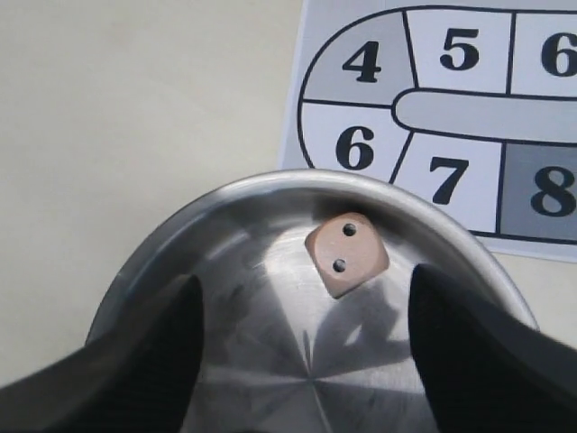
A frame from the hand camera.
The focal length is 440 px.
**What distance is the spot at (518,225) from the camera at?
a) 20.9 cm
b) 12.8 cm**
a

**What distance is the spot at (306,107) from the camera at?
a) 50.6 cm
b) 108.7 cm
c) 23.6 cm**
c

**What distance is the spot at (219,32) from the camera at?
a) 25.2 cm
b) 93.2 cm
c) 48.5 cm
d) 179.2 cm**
a

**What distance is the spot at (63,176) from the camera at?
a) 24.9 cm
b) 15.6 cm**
a

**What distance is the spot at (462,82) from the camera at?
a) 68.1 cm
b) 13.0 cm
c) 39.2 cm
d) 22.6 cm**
d

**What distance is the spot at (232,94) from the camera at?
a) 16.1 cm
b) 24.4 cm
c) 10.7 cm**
b

